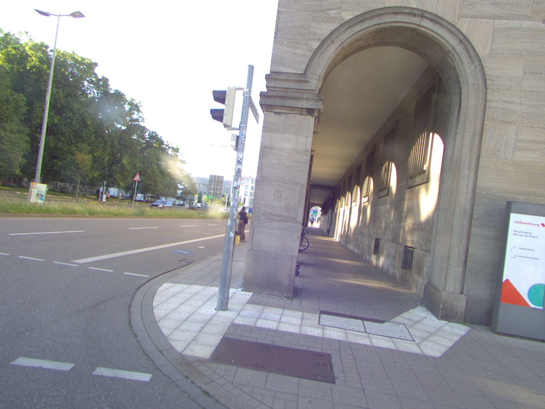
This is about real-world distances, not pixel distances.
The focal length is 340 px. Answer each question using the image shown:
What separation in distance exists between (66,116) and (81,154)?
4549mm

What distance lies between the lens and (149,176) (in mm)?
70030

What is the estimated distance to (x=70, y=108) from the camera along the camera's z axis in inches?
1571

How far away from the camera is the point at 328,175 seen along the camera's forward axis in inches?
1132

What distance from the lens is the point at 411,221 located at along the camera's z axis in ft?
27.3

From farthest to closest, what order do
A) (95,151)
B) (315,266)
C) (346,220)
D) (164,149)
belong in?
(164,149) > (95,151) > (346,220) > (315,266)

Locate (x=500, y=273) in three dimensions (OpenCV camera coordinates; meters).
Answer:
(3.63, 1.06, 5.53)

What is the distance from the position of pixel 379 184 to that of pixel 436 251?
20.8 feet

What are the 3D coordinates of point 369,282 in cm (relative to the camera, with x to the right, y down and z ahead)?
(230, 180, 811)

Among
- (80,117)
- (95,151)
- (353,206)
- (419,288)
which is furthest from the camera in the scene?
(95,151)

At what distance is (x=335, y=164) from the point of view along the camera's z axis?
23.2m

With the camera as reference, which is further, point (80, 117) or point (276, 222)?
point (80, 117)

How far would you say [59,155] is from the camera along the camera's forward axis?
39.7m

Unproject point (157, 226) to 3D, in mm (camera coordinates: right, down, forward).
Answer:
(-6284, 1165, 18086)

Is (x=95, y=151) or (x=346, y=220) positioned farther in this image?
(x=95, y=151)

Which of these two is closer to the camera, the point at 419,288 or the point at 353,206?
the point at 419,288

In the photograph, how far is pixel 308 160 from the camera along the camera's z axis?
5931 mm

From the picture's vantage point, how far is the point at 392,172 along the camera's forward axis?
11.0m

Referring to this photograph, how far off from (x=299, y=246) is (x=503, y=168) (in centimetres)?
348

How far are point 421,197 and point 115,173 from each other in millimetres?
48939

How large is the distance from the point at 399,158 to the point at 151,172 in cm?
5378

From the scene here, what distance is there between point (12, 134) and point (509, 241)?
1457 inches

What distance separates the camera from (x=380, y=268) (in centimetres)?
1086
